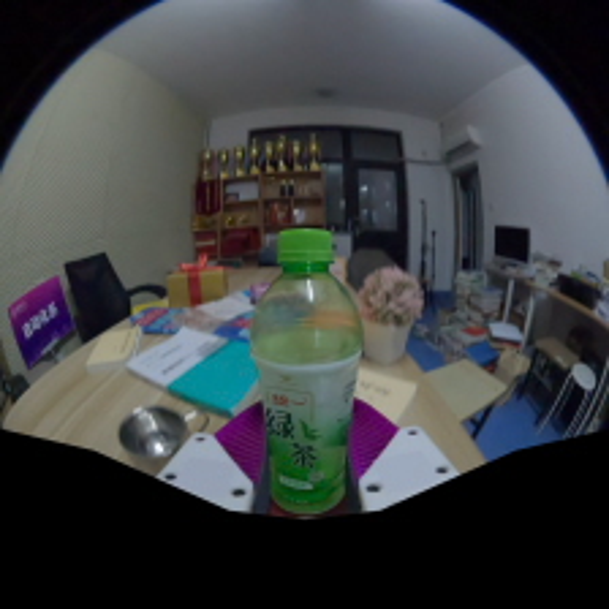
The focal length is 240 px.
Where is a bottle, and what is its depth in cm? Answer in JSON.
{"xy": [308, 381], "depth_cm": 9.2}
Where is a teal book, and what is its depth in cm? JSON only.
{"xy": [218, 376], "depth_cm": 30.1}
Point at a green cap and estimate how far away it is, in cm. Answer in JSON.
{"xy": [308, 248], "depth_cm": 9.8}
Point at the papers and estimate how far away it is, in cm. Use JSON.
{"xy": [169, 354], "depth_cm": 35.1}
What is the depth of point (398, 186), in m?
2.79
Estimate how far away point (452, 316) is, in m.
1.77
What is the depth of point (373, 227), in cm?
295.1
